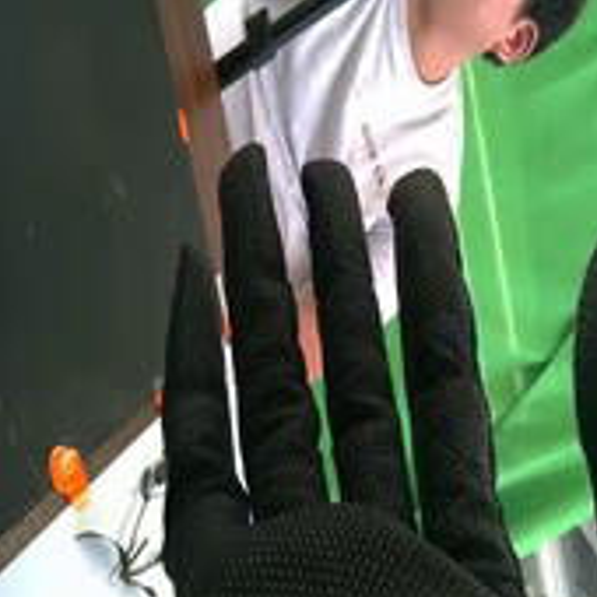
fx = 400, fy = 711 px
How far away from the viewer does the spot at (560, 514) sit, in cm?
~127.9 cm

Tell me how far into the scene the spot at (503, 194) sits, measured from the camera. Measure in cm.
~125.9 cm

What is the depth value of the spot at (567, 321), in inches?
~48.4 in

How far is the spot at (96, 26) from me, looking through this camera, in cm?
~28.5 cm

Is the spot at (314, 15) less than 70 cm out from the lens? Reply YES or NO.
YES

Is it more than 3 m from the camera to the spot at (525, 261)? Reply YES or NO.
NO

